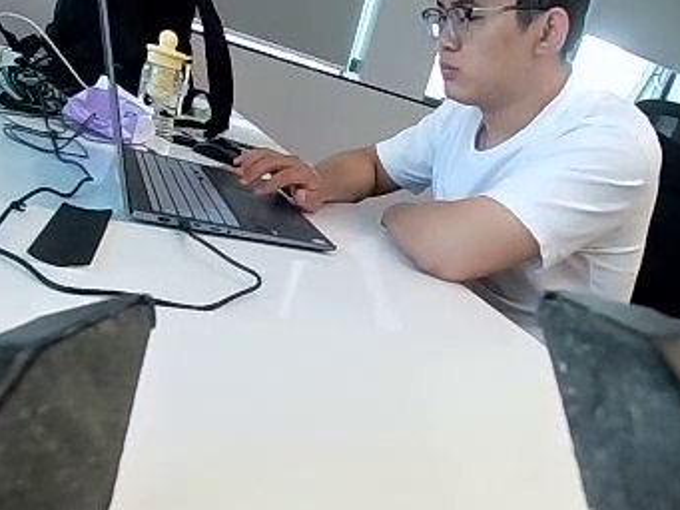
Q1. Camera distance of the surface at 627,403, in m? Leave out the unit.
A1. 0.072

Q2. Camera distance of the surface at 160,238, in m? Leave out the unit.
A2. 0.601

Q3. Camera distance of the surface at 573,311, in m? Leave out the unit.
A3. 0.088

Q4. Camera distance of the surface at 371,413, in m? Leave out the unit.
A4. 0.384

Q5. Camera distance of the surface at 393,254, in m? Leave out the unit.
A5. 0.820

